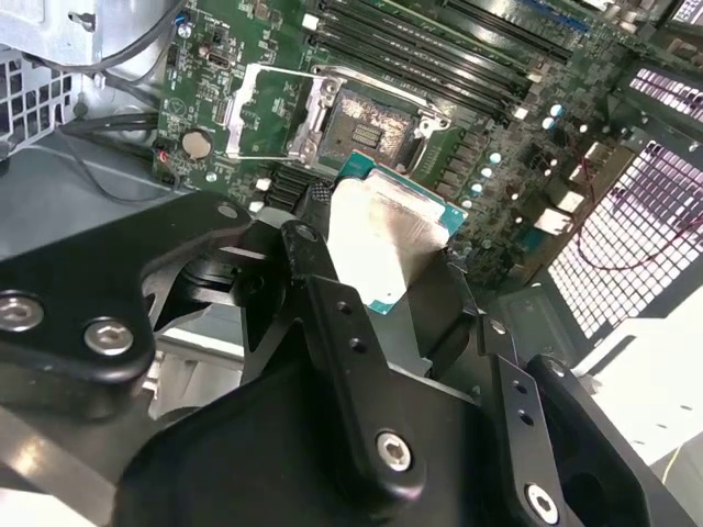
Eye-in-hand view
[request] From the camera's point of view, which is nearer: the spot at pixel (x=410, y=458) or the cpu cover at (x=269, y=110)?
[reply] spot at pixel (x=410, y=458)
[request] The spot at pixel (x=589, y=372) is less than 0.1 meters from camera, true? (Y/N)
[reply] N
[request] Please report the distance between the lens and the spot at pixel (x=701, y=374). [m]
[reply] 0.460
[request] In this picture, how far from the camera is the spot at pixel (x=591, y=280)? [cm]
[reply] 28.7
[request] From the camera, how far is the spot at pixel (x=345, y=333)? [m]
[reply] 0.078
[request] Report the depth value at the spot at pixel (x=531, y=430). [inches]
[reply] 3.1
